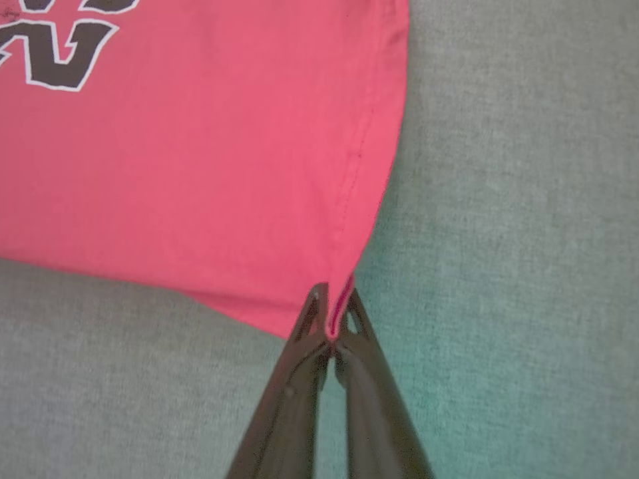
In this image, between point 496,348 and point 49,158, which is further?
point 49,158

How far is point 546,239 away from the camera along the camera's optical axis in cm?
13.0

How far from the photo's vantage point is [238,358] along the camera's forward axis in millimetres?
133

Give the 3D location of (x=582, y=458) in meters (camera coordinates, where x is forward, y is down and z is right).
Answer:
(0.112, 0.083, 0.100)

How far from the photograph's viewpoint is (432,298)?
129mm

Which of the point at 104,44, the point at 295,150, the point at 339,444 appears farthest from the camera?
the point at 104,44

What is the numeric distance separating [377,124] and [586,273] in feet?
0.338

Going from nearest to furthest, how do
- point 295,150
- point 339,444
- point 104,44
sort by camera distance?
point 339,444 → point 295,150 → point 104,44

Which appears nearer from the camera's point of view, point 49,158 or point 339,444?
point 339,444

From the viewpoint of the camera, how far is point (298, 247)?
0.422 feet

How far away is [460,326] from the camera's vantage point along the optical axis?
0.126 m

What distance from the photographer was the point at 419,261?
0.133 m

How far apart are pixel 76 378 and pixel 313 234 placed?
0.123 metres

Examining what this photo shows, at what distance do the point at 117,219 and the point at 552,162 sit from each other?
0.615ft

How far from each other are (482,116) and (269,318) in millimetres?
127

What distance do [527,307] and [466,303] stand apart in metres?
0.024

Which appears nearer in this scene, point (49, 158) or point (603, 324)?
point (603, 324)

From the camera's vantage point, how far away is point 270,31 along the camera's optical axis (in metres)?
0.160

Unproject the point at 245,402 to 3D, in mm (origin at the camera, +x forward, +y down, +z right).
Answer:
(130, 67, -30)

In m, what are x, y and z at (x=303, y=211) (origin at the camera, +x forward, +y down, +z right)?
(0.132, -0.011, -0.006)

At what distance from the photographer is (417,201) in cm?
13.9

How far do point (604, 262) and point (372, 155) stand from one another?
0.336ft

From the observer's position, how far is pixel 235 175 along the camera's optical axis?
143 millimetres
